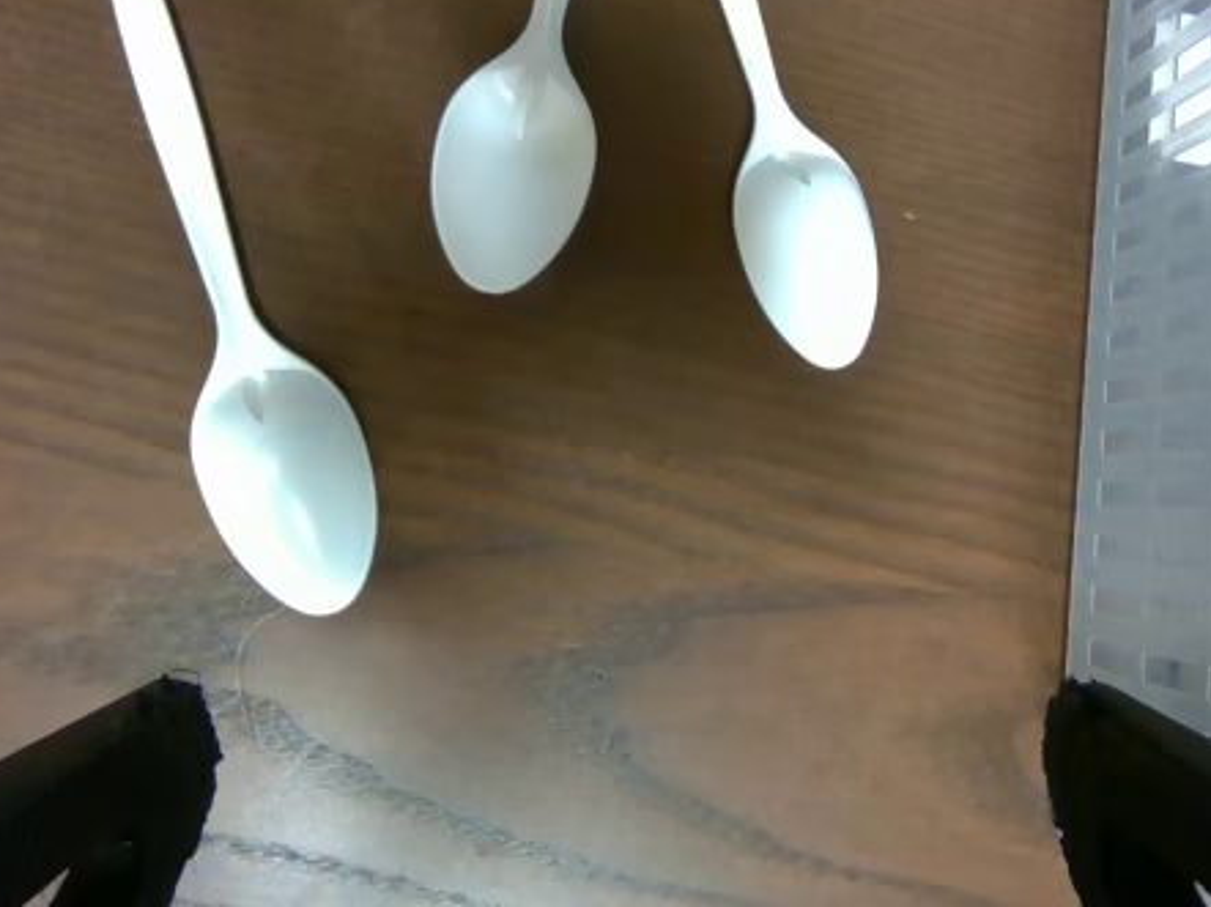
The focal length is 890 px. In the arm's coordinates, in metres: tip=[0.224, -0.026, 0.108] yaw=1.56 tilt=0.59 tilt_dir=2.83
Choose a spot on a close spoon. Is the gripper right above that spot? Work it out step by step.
Close spoon: pixel (275, 439)
Going straight down, the gripper lands at: (516, 606)
Offset right in the image ≈ -0.055 m
Offset up in the image ≈ 0.037 m
Image right, in the arm's axes = (cos(yaw), sin(yaw)) = (cos(1.56), sin(1.56)) = (0.011, 1.000)
Image up, in the arm's axes = (-sin(yaw), cos(yaw)) = (-1.000, 0.011)
Move = offset right × image right + offset up × image up = -0.055 × (0.011, 1.000) + 0.037 × (-1.000, 0.011) = (-0.038, -0.055) m
Goal = tip + move = (0.224, -0.026) + (-0.038, -0.055) = (0.186, -0.081) m
Distance to move = √((-0.038)² + (-0.055)²) = 0.067 m
Lined up (within 0.02 m)? 0.067 ≥ 0.02, so no
